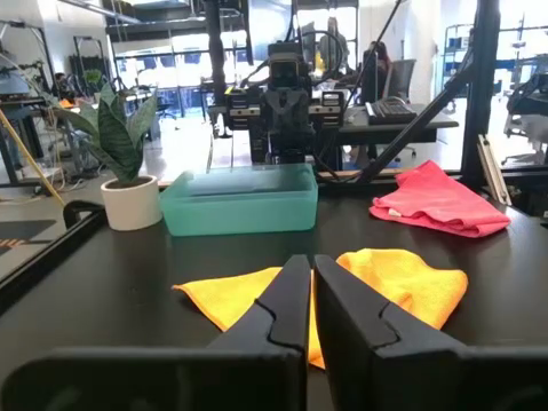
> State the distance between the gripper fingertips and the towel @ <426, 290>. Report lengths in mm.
319 mm
